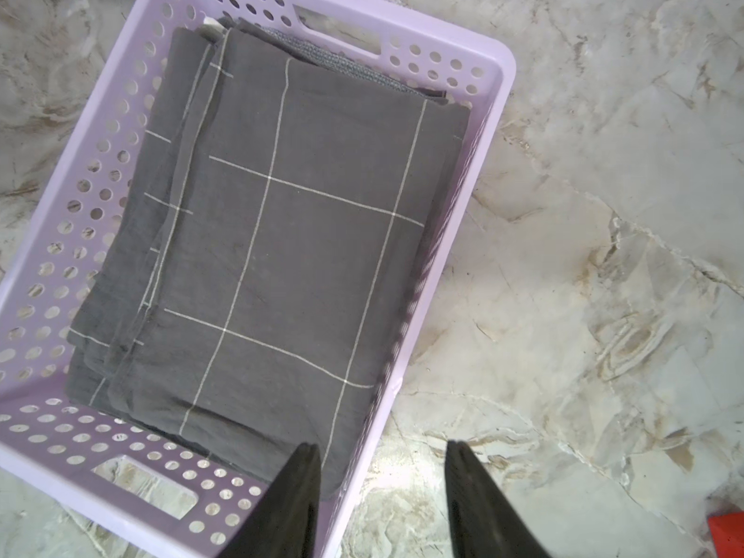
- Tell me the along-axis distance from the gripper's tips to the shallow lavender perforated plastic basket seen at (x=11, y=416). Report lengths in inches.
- approximately 3.0 in
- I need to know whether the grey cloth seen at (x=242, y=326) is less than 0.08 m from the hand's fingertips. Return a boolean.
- false
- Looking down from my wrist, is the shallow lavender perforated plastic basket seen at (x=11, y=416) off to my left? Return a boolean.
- true
